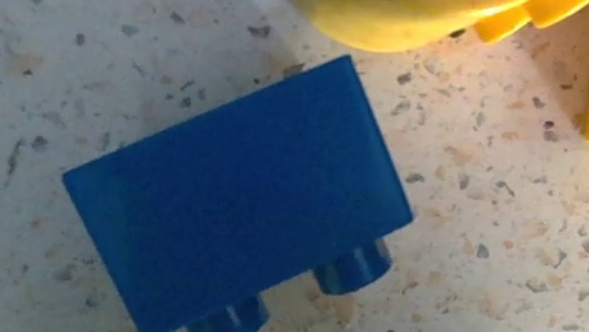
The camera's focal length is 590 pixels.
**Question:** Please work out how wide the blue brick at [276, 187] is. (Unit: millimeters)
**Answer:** 19 millimeters

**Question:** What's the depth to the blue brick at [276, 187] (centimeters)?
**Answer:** 6.0 centimeters

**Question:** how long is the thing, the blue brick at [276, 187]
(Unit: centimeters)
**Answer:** 3.1 centimeters

